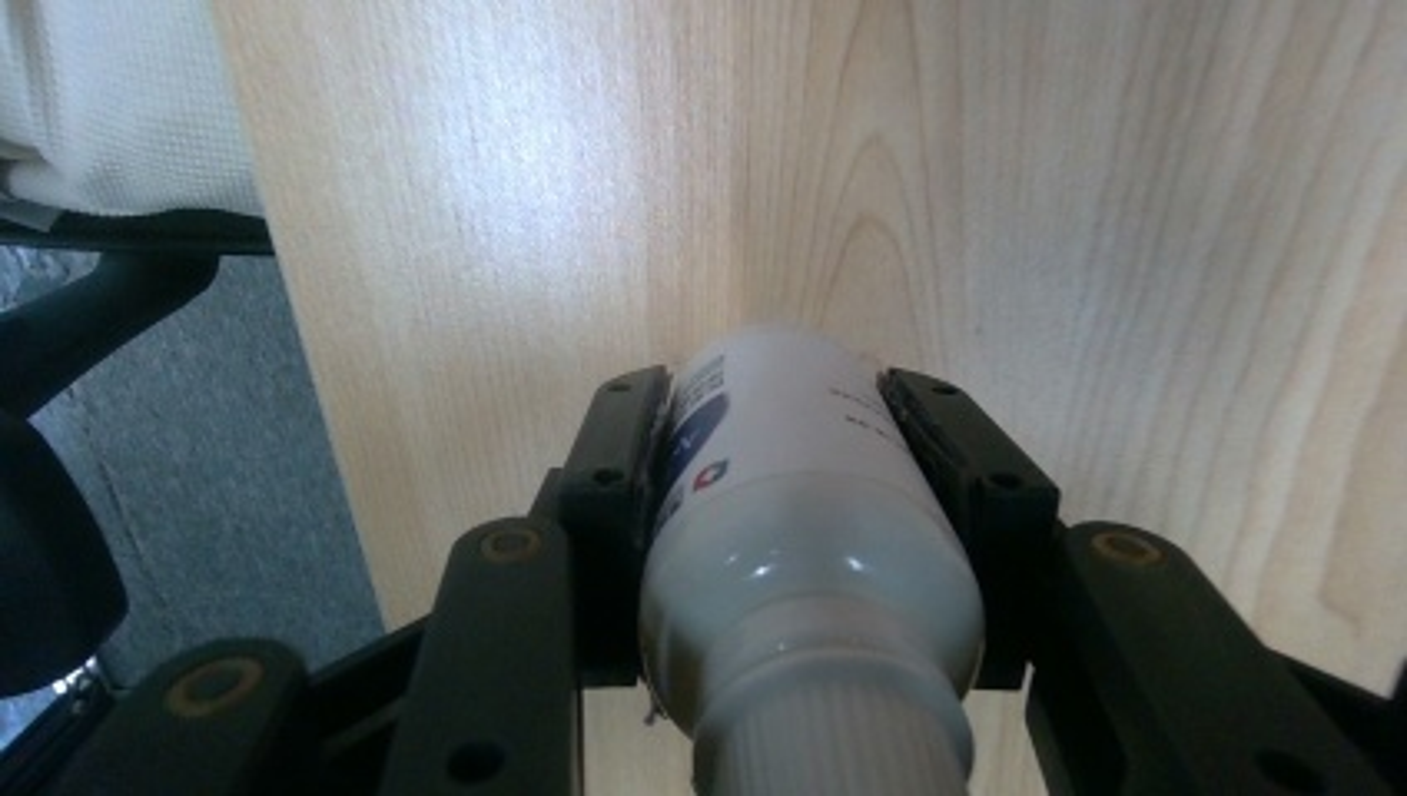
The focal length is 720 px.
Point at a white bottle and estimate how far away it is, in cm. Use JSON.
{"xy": [814, 601], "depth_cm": 6.3}
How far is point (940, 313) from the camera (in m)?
0.153
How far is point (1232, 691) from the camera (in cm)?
5.4
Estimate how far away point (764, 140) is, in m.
0.140
